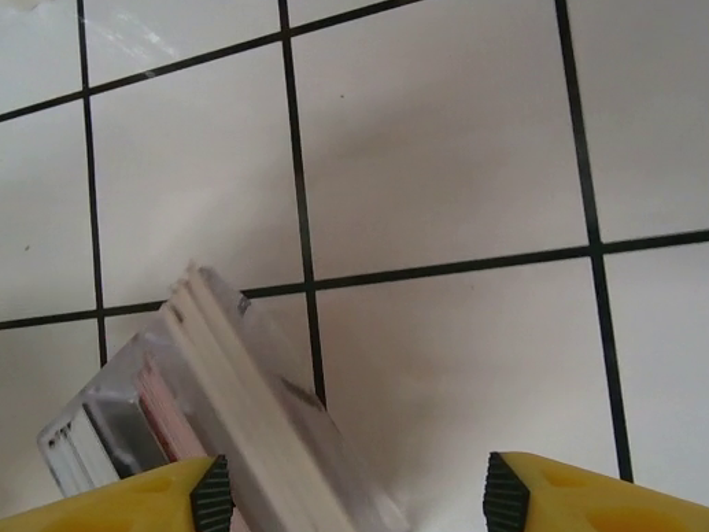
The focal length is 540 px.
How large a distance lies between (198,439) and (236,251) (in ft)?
0.296

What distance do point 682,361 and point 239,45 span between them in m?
0.197

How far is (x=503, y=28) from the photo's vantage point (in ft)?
0.621

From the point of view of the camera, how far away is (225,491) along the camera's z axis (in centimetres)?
9.1

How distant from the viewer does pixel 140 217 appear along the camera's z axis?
230 millimetres

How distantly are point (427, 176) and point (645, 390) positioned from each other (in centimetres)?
9.9

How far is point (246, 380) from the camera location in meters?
0.129

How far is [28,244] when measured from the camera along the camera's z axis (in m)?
0.249

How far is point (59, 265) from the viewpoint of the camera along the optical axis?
0.795 feet

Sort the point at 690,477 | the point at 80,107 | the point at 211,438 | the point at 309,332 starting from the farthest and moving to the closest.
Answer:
the point at 80,107
the point at 309,332
the point at 690,477
the point at 211,438

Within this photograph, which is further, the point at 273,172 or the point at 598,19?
the point at 273,172

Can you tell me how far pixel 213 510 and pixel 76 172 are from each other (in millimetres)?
206

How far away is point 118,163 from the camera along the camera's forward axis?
0.236m

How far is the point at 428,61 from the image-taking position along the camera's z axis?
0.645ft

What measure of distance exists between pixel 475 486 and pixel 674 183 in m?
0.117

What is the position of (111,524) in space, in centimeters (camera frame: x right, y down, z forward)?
(-3.2, 3.4, 6.8)

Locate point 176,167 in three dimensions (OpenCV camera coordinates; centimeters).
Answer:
(-7.5, -4.1, 22.6)

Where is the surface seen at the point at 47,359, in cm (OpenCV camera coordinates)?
(-14.0, 4.3, 24.1)

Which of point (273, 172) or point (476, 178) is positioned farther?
point (273, 172)

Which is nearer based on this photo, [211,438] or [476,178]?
[211,438]

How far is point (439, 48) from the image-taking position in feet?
0.643

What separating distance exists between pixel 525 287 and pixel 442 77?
80mm

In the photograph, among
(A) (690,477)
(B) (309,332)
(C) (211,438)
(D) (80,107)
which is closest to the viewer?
(C) (211,438)
